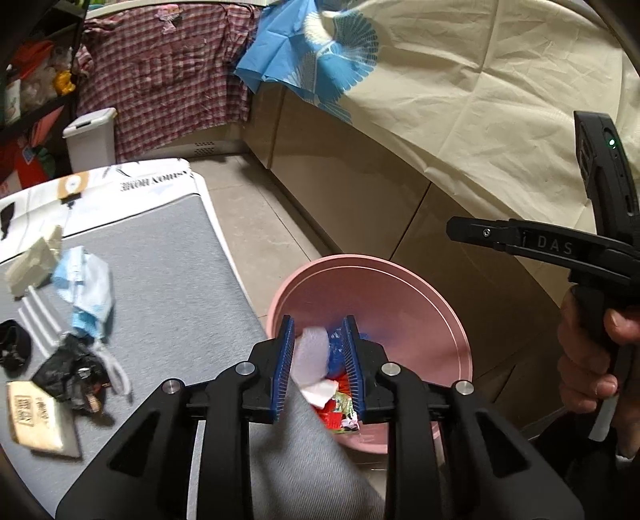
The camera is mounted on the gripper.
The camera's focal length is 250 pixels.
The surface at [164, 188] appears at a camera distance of 10.7 inches.
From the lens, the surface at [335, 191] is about 23.0 inches away.
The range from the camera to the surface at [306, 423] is 5.1 inches.
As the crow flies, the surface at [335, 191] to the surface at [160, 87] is 34.1 inches.
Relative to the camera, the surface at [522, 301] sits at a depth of 10.4 inches.
